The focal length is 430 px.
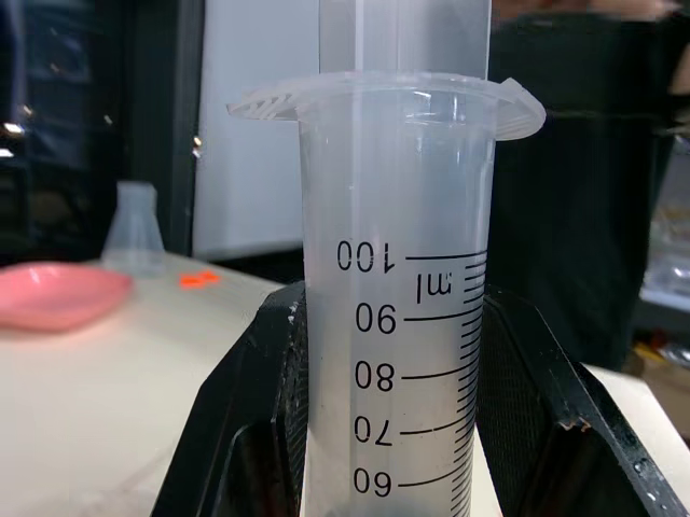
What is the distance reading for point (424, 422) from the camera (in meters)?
0.076

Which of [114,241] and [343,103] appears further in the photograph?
[114,241]

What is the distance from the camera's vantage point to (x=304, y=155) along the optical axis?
7.9 centimetres

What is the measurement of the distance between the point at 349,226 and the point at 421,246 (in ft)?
0.040

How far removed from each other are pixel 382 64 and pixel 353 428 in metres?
0.064

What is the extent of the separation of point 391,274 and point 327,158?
0.023 m

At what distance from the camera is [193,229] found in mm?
1060

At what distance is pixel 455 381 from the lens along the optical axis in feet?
0.251

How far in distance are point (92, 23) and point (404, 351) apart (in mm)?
1168

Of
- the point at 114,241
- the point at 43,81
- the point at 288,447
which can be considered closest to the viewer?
the point at 288,447

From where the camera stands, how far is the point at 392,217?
0.229ft

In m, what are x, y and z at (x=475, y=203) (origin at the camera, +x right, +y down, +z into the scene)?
(0.023, -0.010, 0.074)

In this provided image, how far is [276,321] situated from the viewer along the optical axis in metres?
0.078

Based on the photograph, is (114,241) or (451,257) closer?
(451,257)

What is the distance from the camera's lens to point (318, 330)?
79mm

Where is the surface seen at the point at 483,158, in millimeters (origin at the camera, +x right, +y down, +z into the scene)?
(25, -18, 75)

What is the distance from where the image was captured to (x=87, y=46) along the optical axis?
3.072 ft

